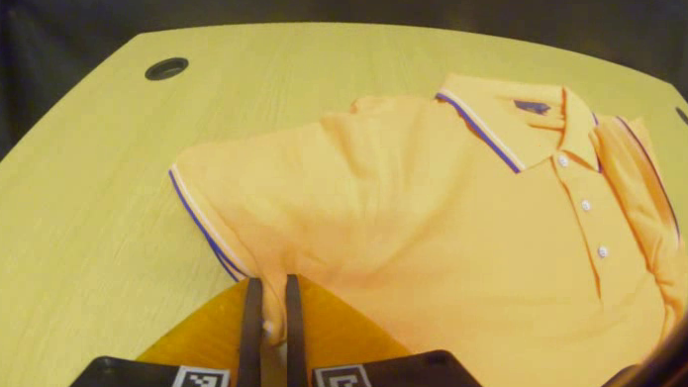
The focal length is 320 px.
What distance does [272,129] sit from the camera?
24.0 centimetres

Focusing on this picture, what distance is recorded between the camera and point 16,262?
5.19 inches

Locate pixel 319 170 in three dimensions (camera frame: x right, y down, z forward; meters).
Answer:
(-0.016, -0.017, 0.204)

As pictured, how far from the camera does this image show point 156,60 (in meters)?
0.322

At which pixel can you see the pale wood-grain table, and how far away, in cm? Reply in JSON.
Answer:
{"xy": [53, 229], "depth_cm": 15.6}

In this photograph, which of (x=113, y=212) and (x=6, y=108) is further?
(x=6, y=108)

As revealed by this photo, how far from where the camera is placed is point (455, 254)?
0.176 meters

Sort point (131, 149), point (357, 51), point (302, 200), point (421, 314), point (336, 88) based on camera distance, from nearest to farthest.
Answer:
point (421, 314)
point (302, 200)
point (131, 149)
point (336, 88)
point (357, 51)

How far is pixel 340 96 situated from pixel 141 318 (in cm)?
25.3

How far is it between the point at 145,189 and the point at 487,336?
24.4 centimetres

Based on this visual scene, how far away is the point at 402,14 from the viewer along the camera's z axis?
0.388 meters

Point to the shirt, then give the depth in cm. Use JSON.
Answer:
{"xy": [429, 229], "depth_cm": 18.4}

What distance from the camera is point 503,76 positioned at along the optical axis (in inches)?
13.02

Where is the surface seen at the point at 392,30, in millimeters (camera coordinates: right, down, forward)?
(81, -255, 392)

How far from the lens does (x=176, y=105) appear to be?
26.0 cm

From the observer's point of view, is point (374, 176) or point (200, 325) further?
point (374, 176)

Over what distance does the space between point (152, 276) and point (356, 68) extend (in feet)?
0.957

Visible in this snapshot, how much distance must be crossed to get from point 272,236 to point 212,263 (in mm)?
40

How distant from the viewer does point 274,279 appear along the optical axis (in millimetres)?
149
